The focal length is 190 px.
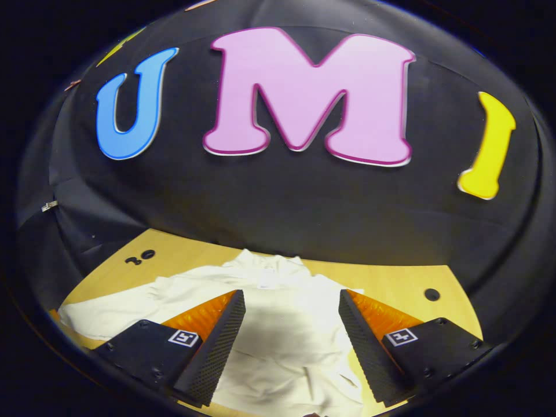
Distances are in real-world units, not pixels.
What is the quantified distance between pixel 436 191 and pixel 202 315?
1.507 feet

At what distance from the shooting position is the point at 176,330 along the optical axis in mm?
67

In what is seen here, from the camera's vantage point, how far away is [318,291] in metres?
0.370

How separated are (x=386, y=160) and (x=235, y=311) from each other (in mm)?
330

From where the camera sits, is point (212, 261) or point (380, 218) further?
point (212, 261)

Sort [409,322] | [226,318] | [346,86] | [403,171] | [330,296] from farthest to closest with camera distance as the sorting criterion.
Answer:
[330,296] → [403,171] → [346,86] → [226,318] → [409,322]

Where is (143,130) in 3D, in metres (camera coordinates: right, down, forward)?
(-0.326, -0.217, 0.322)

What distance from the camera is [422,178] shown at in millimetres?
287

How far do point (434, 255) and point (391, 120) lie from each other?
0.459m

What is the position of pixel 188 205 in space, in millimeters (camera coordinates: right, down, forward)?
(-239, -11, 455)

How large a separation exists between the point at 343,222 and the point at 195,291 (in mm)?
374

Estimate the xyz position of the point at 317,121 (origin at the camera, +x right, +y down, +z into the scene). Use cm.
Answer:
(6.0, -15.6, 25.8)

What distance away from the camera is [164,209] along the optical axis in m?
0.497

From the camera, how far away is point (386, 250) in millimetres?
420

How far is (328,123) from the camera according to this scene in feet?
0.854

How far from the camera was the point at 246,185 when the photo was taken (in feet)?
1.232

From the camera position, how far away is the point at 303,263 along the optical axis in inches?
19.10

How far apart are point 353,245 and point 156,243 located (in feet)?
2.060

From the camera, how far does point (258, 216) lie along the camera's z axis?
0.429m

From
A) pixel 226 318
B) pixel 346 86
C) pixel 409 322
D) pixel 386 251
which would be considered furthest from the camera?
pixel 386 251

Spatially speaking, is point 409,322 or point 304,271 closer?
point 409,322

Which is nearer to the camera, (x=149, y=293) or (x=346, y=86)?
(x=346, y=86)

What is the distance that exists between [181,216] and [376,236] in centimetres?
53.6
